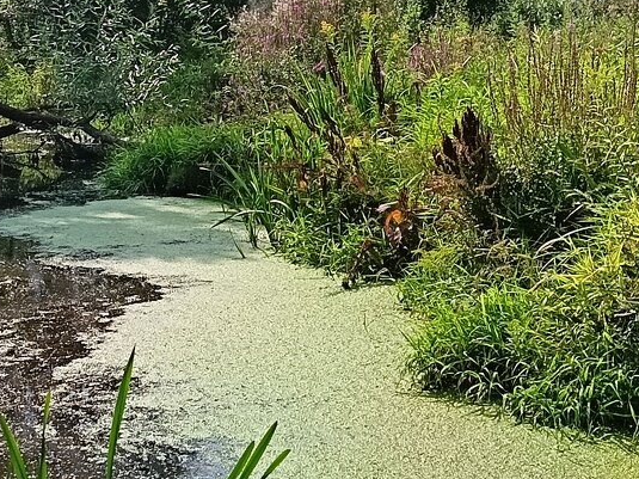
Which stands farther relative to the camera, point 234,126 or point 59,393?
point 234,126

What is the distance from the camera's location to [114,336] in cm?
401

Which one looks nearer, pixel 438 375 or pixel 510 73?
pixel 438 375

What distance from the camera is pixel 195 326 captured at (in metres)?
4.11

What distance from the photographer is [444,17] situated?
8.96 metres

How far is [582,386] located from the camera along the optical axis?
308cm

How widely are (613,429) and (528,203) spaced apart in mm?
1195

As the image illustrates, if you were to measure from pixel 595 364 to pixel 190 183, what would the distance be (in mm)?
4707

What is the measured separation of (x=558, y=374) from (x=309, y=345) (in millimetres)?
1002

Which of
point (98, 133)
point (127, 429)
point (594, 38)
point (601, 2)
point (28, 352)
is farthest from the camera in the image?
point (98, 133)

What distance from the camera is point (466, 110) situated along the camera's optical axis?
13.3 ft

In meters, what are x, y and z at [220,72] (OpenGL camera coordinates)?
(-0.81, 1.37, -8.88)

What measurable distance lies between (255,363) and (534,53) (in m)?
1.77

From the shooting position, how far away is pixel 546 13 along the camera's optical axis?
8.92 m

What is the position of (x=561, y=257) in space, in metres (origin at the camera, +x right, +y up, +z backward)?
(0.79, -0.06, -3.58)

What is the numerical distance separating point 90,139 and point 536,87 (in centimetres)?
636

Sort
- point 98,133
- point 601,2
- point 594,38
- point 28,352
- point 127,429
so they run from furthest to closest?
point 98,133
point 601,2
point 594,38
point 28,352
point 127,429

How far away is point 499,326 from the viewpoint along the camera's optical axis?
3.40m

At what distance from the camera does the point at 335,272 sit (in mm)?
4863

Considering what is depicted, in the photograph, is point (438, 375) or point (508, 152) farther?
point (508, 152)

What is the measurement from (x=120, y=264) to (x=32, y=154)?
5105 millimetres

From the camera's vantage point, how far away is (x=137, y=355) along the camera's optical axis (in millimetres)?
3721

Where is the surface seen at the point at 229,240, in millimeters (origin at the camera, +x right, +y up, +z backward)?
(-471, -6, -5714)
